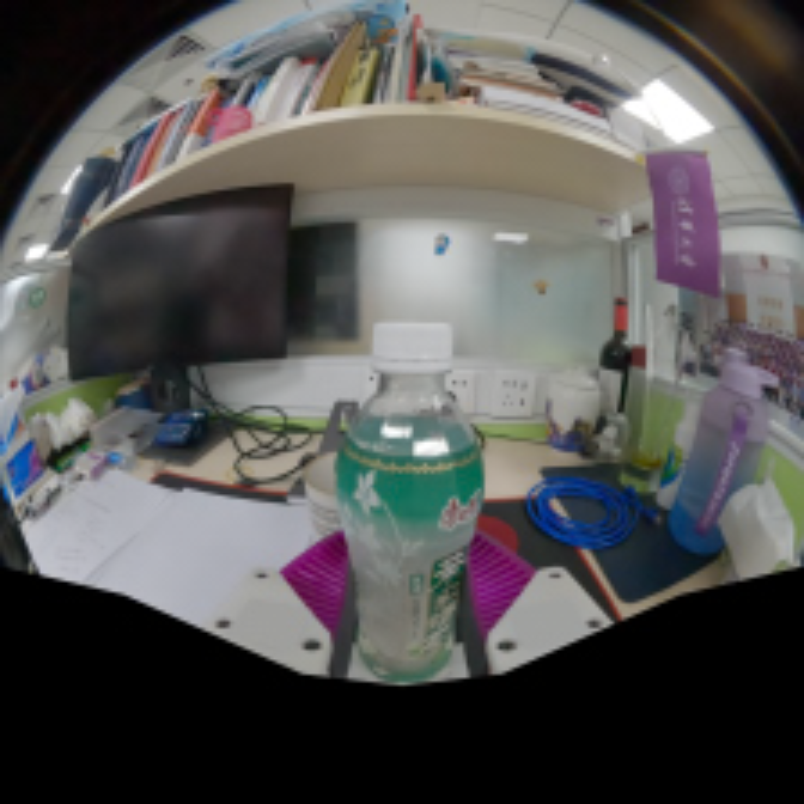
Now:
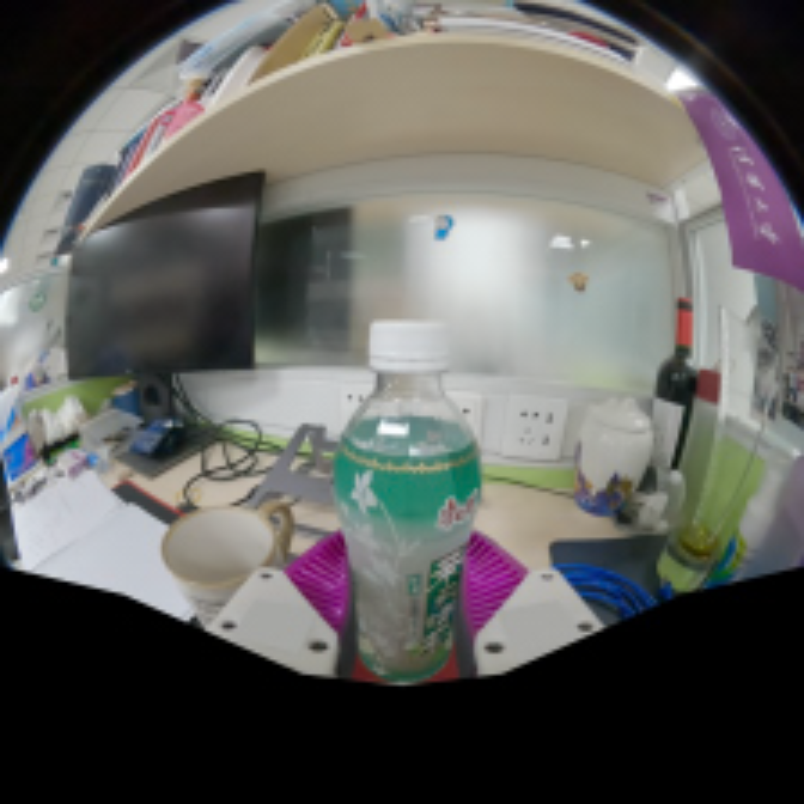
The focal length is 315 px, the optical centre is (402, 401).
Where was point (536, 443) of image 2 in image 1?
[515, 405]
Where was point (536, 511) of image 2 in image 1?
[522, 452]
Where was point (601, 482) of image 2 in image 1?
[568, 425]
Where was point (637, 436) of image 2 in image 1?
[590, 392]
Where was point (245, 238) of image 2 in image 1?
[276, 243]
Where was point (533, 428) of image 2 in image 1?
[512, 394]
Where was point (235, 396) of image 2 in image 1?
[258, 384]
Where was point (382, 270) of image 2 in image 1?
[392, 277]
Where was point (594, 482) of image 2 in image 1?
[562, 425]
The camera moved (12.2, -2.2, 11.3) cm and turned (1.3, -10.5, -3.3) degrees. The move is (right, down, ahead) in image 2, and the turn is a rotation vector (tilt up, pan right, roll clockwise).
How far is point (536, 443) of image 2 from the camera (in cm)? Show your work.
In image 1: (515, 405)
Lens distortion: too large to triangulate
Depth ≈ 38.5 cm
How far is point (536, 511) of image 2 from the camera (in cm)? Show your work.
In image 1: (522, 452)
Lens distortion: too large to triangulate
Depth ≈ 34.6 cm
